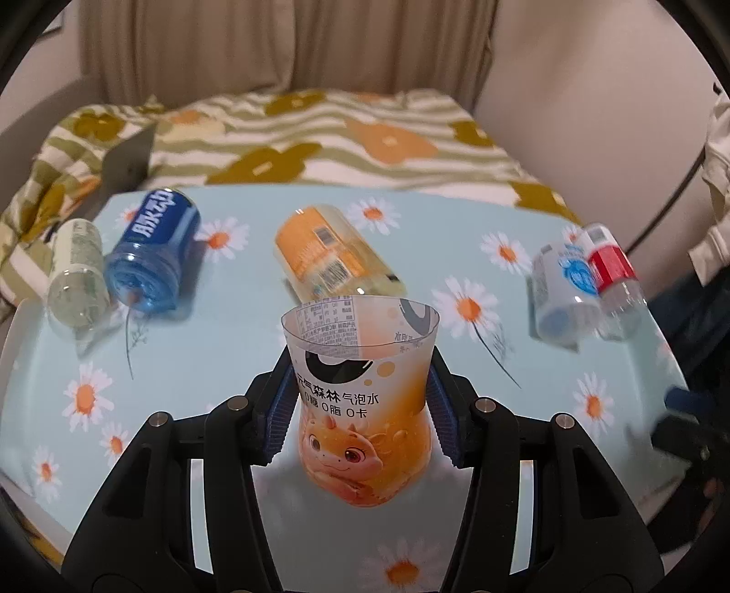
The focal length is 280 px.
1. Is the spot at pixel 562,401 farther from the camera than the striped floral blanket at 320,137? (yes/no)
No
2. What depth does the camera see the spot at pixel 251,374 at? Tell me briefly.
16.7 centimeters or so.
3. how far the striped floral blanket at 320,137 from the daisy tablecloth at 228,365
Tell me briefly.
approx 70.0 centimeters
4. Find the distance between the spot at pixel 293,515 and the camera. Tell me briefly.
11.4 centimeters from the camera.
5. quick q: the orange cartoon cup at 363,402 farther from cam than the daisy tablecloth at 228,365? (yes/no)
No
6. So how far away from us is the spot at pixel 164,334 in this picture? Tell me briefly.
Looks like 17.1 centimeters.
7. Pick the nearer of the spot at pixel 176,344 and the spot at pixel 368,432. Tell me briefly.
the spot at pixel 368,432
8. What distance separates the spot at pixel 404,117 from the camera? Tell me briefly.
Around 98.7 centimeters.
